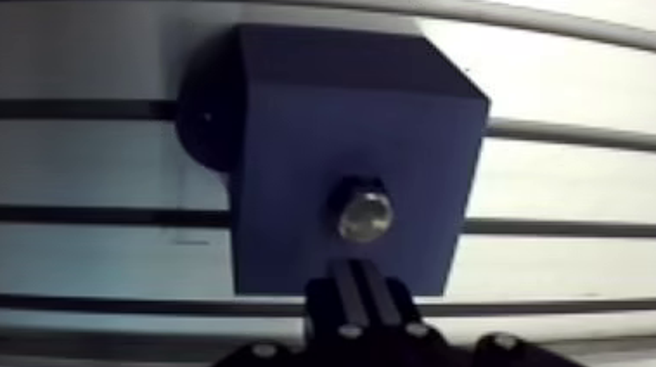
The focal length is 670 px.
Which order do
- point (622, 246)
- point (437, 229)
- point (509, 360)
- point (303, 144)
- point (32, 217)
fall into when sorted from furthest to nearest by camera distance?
point (622, 246) > point (32, 217) > point (437, 229) > point (303, 144) > point (509, 360)

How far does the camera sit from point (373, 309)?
150 mm

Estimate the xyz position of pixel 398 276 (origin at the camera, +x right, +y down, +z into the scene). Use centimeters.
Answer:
(2.4, 3.1, 22.6)

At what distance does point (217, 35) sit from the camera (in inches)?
9.78

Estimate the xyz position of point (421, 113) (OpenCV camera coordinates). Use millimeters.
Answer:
(28, -21, 200)

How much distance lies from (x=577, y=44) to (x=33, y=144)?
9.28 inches

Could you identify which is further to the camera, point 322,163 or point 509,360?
point 322,163

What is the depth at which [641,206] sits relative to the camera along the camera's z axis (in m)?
0.320

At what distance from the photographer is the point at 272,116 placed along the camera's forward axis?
0.631 feet

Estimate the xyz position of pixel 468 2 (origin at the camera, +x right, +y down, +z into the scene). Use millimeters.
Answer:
(59, -75, 266)

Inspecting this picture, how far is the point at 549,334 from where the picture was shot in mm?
355

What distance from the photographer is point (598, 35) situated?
0.278 metres

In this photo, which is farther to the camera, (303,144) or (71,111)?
(71,111)

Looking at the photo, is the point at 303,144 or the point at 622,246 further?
the point at 622,246

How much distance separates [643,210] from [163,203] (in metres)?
0.241

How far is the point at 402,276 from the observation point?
22.6 centimetres

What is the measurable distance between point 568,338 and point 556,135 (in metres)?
0.128

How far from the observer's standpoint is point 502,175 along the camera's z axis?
0.298 metres

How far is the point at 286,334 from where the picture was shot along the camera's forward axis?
32.4 cm

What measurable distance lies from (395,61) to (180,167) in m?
0.103

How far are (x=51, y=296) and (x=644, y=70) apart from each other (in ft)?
0.992

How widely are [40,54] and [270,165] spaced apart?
0.365 feet

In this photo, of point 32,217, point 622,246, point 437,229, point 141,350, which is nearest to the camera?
point 437,229
